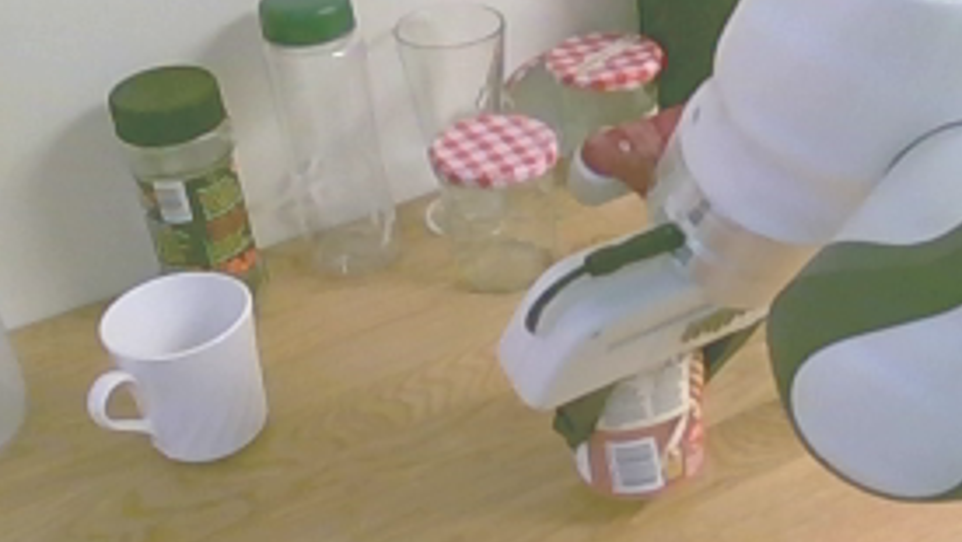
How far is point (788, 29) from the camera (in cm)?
46.9
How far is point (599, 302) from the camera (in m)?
0.560
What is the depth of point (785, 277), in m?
0.560
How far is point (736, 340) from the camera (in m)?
0.710
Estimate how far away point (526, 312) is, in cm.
58.0
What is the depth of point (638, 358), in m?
0.620
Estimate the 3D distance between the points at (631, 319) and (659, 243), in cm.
3.5
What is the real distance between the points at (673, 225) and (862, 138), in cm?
10.3
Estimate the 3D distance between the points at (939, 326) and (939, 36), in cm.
10.4
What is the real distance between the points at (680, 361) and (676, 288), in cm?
17.3
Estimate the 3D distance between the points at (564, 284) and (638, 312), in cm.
4.0
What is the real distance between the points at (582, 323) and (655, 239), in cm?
4.5
